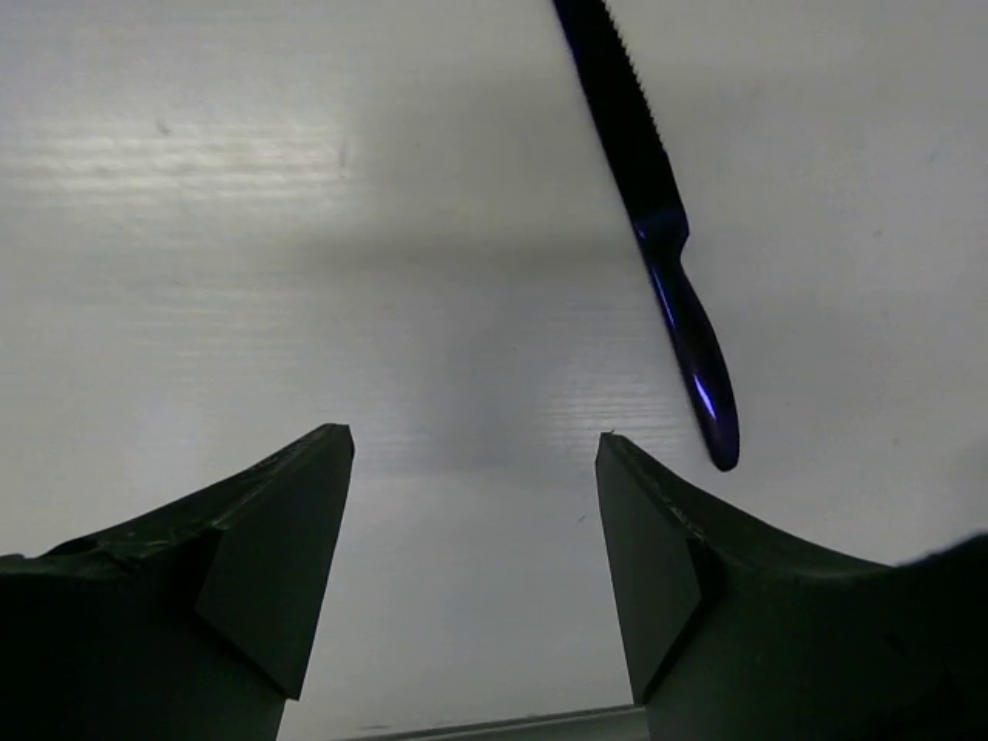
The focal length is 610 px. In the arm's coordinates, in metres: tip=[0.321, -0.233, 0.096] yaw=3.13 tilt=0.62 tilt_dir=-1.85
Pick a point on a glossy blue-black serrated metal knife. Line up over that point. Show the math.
Glossy blue-black serrated metal knife: pixel (615, 99)
Spot straight below the gripper: (441, 362)
Error right in the picture ≈ 0.059 m
Error up in the picture ≈ 0.090 m
Picture right, in the arm's axes = (cos(yaw), sin(yaw)) = (cos(3.13), sin(3.13)) = (-1.000, 0.012)
Picture up, in the arm's axes = (-sin(yaw), cos(yaw)) = (-0.012, -1.000)
Move = error right · picture right + error up · picture up = 0.059 · (-1.000, 0.012) + 0.090 · (-0.012, -1.000) = (-0.060, -0.089) m
Goal = tip + move = (0.321, -0.233) + (-0.060, -0.089) = (0.261, -0.322) m
Length of the move = √((-0.060)² + (-0.089)²) = 0.107 m
Lined up already (within 0.02 m)? 0.107 ≥ 0.02, so no
